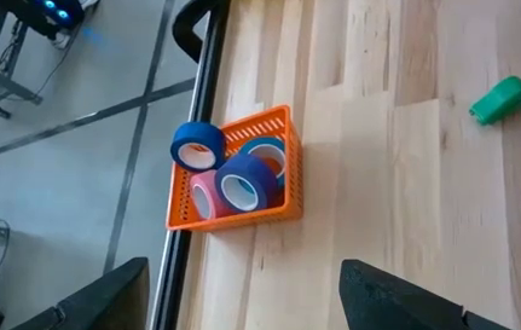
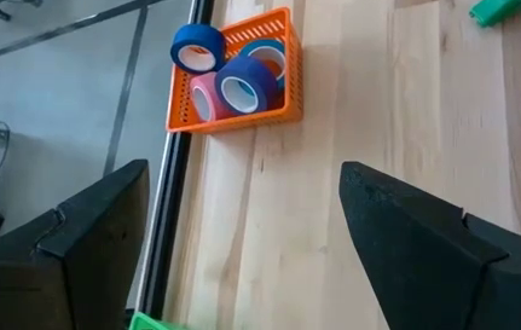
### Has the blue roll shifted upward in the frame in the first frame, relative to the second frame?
No.

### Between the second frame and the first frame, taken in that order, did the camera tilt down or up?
Up.

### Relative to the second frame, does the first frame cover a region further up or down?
Up.

